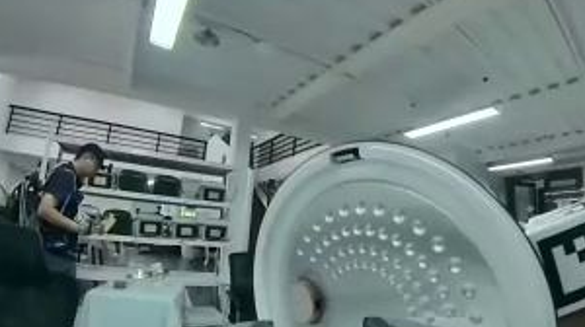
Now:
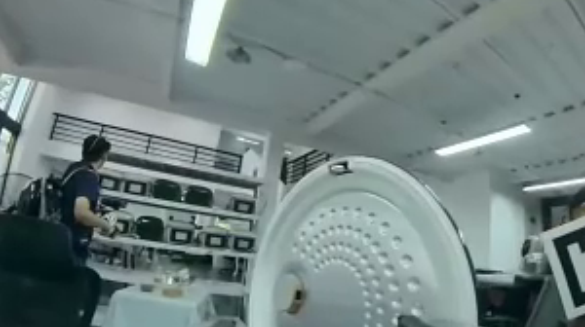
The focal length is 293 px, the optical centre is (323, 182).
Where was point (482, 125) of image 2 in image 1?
[450, 108]
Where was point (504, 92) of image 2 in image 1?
[472, 75]
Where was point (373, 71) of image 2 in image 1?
[344, 53]
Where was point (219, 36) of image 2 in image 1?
[186, 17]
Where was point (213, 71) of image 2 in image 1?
[179, 54]
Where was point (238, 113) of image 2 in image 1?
[203, 98]
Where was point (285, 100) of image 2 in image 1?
[253, 84]
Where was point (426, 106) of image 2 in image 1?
[395, 89]
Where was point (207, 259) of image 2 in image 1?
[176, 250]
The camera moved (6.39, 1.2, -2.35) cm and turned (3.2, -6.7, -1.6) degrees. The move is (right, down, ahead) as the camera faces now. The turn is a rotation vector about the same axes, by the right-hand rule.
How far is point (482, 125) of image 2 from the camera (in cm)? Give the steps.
Same point in image 1: (450, 108)
Lens distortion: too large to triangulate
Depth ≈ 338.8 cm
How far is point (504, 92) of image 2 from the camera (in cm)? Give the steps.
Same point in image 1: (472, 75)
Lens distortion: too large to triangulate
Depth ≈ 266.2 cm
